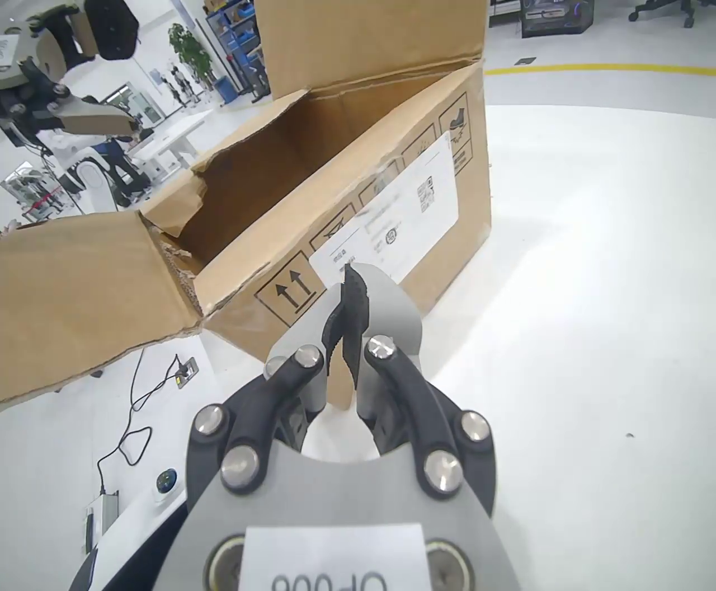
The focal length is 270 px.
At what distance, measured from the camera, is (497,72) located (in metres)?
1.757

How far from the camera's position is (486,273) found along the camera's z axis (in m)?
0.250

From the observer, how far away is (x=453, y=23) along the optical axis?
16.3cm

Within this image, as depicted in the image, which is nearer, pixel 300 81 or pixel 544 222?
pixel 544 222

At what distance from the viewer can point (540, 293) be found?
216mm

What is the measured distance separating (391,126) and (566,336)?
196mm

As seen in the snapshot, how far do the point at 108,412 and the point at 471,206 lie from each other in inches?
72.98

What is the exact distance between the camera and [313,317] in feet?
0.345

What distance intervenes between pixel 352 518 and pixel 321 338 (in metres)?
0.053

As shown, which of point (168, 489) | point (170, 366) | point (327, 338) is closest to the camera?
point (327, 338)

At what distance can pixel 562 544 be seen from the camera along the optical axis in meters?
0.125

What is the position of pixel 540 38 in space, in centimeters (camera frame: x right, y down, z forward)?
(145.7, -193.0, 181.7)

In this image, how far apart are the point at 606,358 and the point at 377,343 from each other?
188 millimetres

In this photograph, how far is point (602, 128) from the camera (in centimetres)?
29.0

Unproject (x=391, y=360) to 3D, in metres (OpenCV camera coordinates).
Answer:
(0.012, 0.021, 0.080)

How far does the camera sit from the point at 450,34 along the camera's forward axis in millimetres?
169

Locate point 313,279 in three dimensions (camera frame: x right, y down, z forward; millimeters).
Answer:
(-22, -6, 159)

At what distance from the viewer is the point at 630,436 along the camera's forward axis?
5.52 inches

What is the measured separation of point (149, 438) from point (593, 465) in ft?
4.892

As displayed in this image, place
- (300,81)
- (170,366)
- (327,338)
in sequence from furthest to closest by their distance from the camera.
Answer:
1. (170,366)
2. (300,81)
3. (327,338)

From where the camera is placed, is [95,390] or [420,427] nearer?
[420,427]

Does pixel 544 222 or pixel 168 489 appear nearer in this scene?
pixel 544 222

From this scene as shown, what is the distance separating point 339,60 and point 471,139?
0.164 metres
